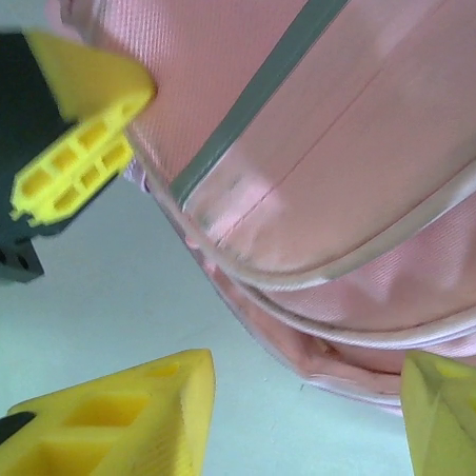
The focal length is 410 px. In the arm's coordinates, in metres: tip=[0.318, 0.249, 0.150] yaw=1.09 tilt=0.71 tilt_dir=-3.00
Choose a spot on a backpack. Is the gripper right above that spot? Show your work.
Backpack: at (392, 157)
Where the gripper would land: (365, 341)
Offset right in the picture ≈ 0.014 m
Offset up in the picture ≈ 0.053 m
Picture right, in the arm's axes = (cos(yaw), sin(yaw)) = (cos(1.09), sin(1.09)) = (0.462, 0.887)
Picture up, in the arm's axes = (-sin(yaw), cos(yaw)) = (-0.887, 0.462)
Move = offset right × picture right + offset up × picture up = 0.014 × (0.462, 0.887) + 0.053 × (-0.887, 0.462) = (-0.041, 0.037) m
Goal = tip + move = (0.318, 0.249) + (-0.041, 0.037) = (0.277, 0.286) m
Distance to move = √((-0.041)² + 0.037²) = 0.055 m
Lined up (within 0.02 m)? 0.055 ≥ 0.02, so no
